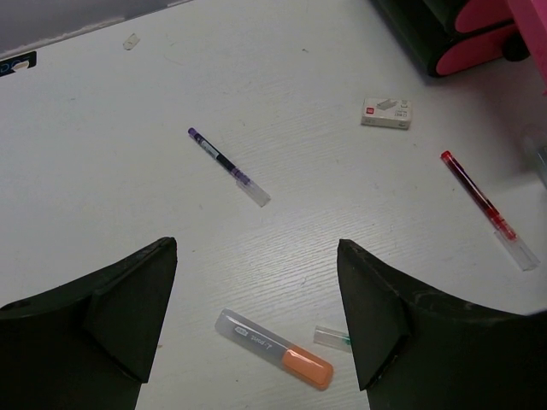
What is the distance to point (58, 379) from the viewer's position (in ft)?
0.227

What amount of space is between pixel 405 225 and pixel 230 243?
0.188m

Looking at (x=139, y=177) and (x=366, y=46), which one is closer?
(x=139, y=177)

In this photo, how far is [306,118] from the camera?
417mm

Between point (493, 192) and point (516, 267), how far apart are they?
0.264 ft

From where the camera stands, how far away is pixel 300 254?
0.354 m

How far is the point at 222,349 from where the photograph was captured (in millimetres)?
328

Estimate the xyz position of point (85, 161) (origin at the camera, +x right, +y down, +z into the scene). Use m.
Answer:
(-0.238, -0.061, 0.435)

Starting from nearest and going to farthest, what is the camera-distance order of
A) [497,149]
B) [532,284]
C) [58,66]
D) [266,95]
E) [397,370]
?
[397,370]
[532,284]
[497,149]
[266,95]
[58,66]

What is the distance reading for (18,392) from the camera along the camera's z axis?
2.42 inches

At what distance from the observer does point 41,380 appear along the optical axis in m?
0.065

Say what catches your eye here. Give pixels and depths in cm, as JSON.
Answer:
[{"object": "white block", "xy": [385, 113], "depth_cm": 38.8}, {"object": "orange-capped pen", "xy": [273, 348], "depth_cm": 32.0}]

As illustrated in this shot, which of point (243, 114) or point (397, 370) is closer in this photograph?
point (397, 370)

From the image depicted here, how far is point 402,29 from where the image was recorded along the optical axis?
41.8cm

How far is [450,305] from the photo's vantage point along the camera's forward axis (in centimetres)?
7.4

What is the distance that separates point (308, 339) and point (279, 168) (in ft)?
0.622

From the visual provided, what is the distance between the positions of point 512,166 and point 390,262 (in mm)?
176

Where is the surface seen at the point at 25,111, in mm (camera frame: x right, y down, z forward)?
(-353, -141, 484)
